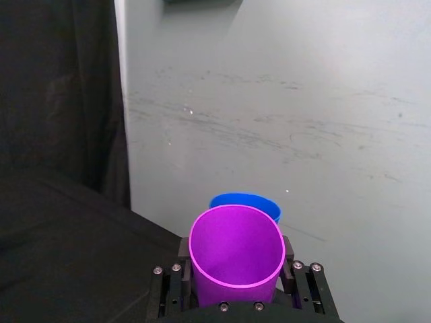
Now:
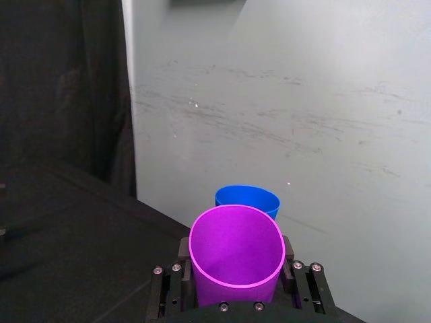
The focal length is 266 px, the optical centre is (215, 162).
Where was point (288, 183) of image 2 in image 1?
[287, 190]
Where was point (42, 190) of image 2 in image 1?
[29, 200]
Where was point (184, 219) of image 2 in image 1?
[178, 230]
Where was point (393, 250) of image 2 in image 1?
[398, 259]
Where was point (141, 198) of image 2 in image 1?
[136, 209]
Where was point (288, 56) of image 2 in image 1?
[284, 60]
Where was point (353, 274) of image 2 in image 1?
[357, 285]
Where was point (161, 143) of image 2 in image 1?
[156, 151]
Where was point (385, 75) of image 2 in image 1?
[384, 77]
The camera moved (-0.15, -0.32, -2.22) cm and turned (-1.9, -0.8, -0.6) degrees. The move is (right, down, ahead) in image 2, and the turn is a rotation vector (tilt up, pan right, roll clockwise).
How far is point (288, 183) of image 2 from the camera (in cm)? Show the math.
In image 1: (287, 190)
Lens distortion: small
Corrected for the turn = (287, 190) rotated by (1.9, 0.8, 0.6) degrees = (291, 182)
Disparity in x = 291 − 288 = 3 px, too small to triangulate
Depth by eye ≈ 66.0 cm
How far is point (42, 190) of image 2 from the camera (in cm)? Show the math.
In image 1: (29, 200)
Lens distortion: small
Corrected for the turn = (29, 200) rotated by (1.9, 0.8, 0.6) degrees = (35, 189)
Disparity in x = 35 − 42 = -7 px, too small to triangulate
Depth by eye ≈ 59.7 cm
